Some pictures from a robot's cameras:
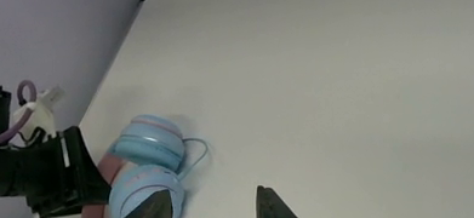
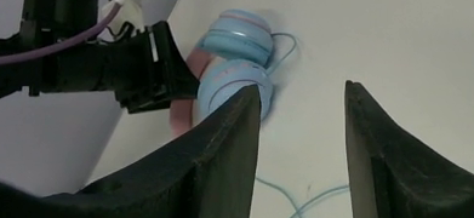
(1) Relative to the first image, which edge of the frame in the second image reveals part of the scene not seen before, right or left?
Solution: left
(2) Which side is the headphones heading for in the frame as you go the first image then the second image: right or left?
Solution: right
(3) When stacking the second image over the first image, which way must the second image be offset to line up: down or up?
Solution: down
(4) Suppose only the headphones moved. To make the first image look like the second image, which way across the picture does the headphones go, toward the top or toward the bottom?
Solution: toward the top
